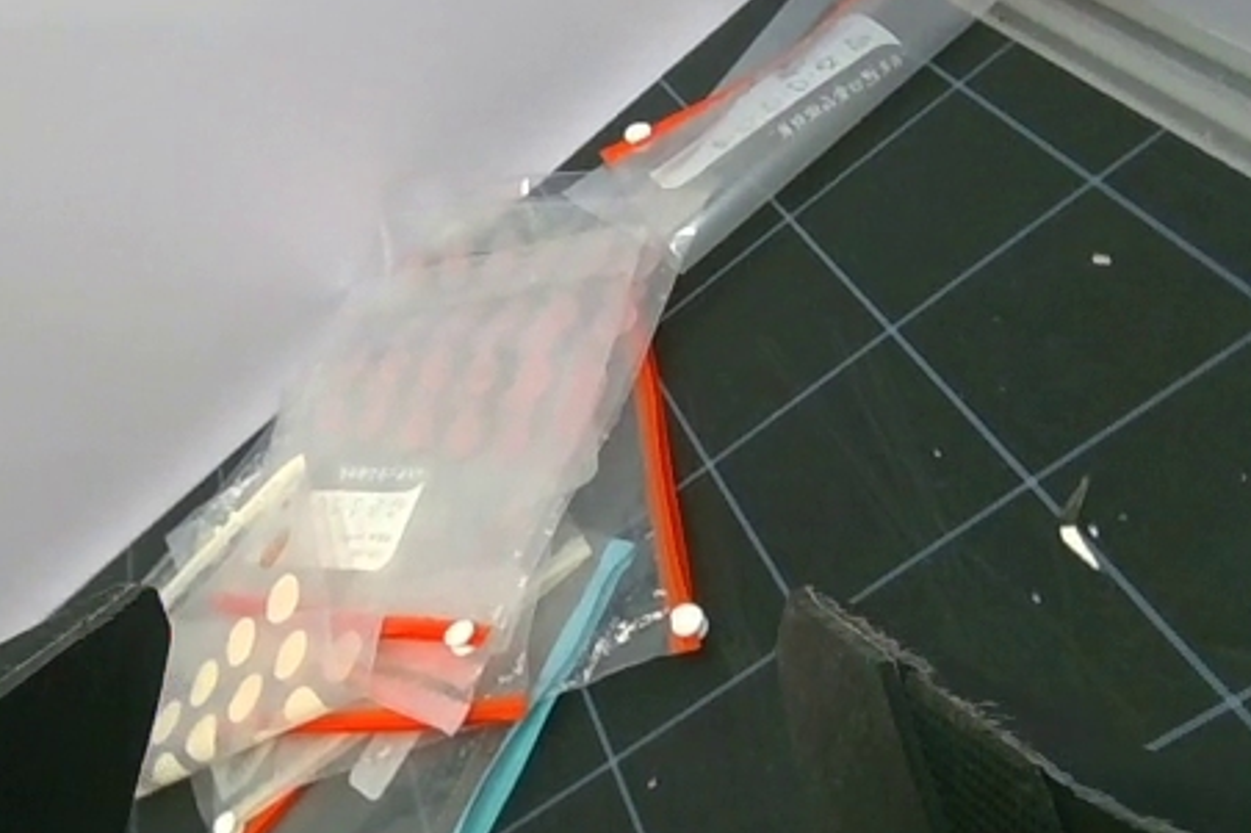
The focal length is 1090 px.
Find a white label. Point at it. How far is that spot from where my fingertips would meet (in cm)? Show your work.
Where the fingertips would meet: pixel (468, 628), depth ≈ 14.9 cm
White label: pixel (851, 40), depth ≈ 56.5 cm
Ahead = object depth − fingertip depth = 56.5 − 14.9 = 41.6 cm
Right of the fingertips ≈ 19.3 cm
Down from the fingertips ≈ -25.8 cm
Straight-line distance = √(ahead² + right² + down²) = √(41.6² + 19.3² + (-25.8)²) = 52.6 cm
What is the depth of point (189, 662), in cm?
69.4
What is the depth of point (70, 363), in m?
0.77
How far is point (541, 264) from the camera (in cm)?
64.8
